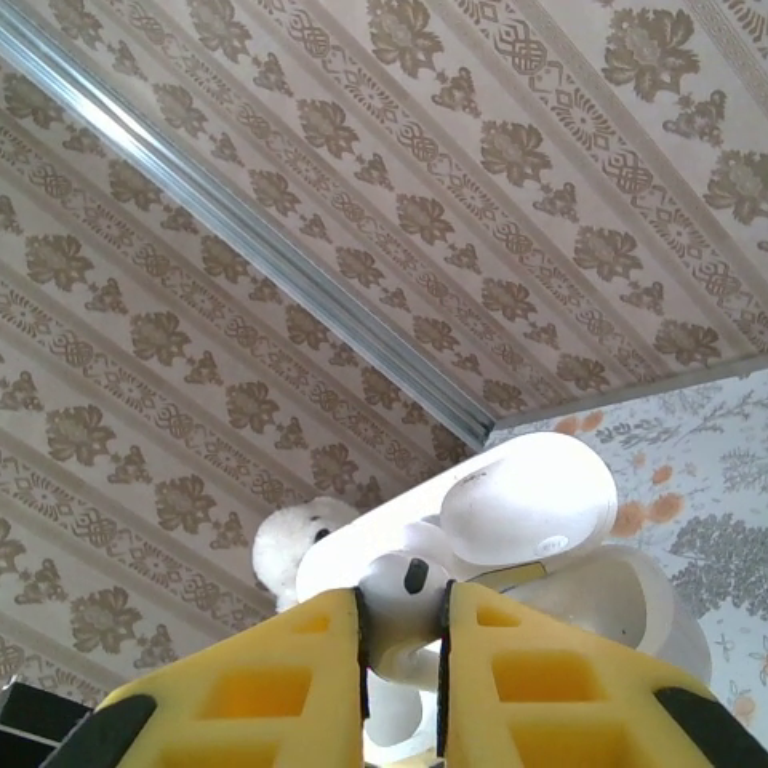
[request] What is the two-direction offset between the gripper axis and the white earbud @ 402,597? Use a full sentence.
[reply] Depth aside, aligning with the white earbud @ 402,597 needs a move of 0.0 centimetres left and 0.8 centimetres up.
